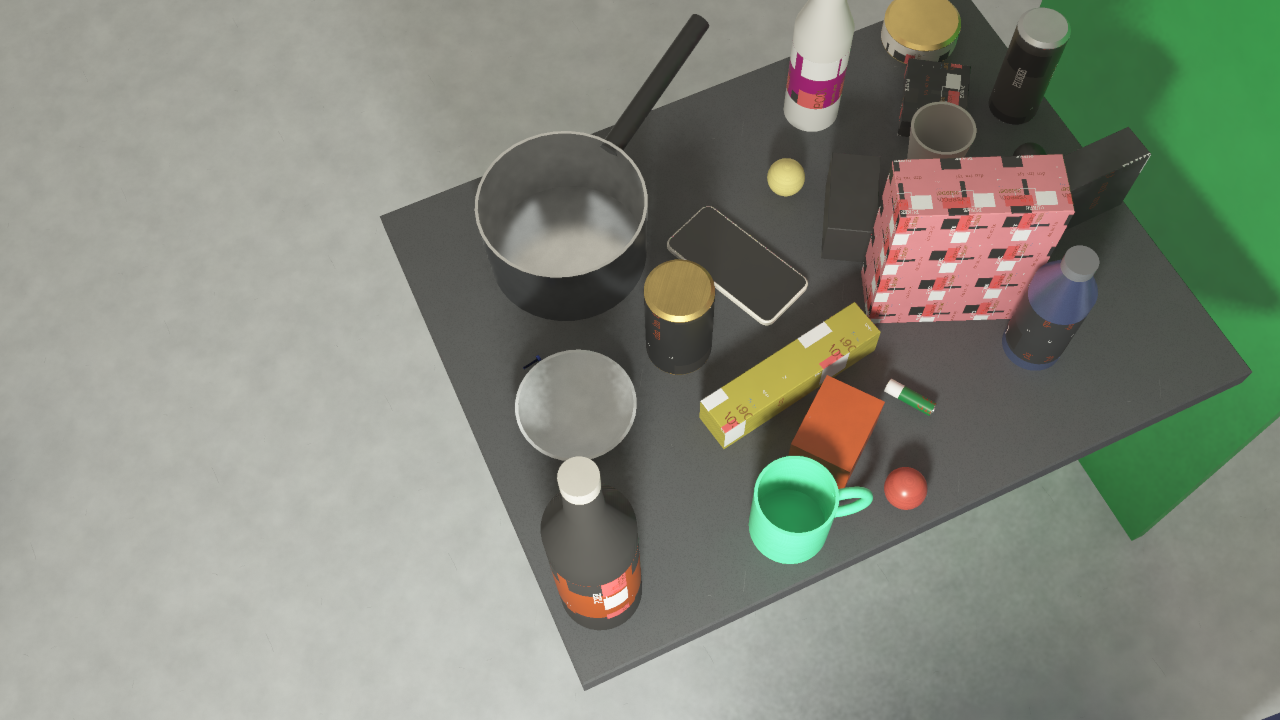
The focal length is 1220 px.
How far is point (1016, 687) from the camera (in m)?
1.795
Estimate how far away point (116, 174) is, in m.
2.229
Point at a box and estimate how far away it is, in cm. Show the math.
Location: (850, 206)
Edge pixels: (846, 260), (855, 155)
Size in pixels = √((855 − 846)² + (260 − 155)²) = 105 px
True size ≈ 10.8 cm
Distance = focal length × true size / size in pixels = 1220 × 10.8 / 105 = 125.5 cm
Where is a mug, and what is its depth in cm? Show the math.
Location: (798, 508)
Edge pixels: (755, 543), (830, 474)
Size in pixels = √((830 − 755)² + (543 − 474)²) = 102 px
True size ≈ 9.2 cm
Distance = focal length × true size / size in pixels = 1220 × 9.2 / 102 = 110.0 cm
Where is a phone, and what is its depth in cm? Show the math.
Location: (738, 265)
Edge pixels: (685, 223), (789, 305)
Size in pixels = √((789 − 685)² + (305 − 223)²) = 132 px
True size ≈ 14.3 cm
Distance = focal length × true size / size in pixels = 1220 × 14.3 / 132 = 132.2 cm
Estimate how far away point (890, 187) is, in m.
1.095
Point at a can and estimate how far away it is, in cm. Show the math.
Location: (1029, 65)
Edge pixels: (1005, 56), (1052, 75)
Size in pixels = √((1052 − 1005)² + (75 − 56)²) = 51 px
True size ≈ 5.2 cm
Distance = focal length × true size / size in pixels = 1220 × 5.2 / 51 = 124.4 cm
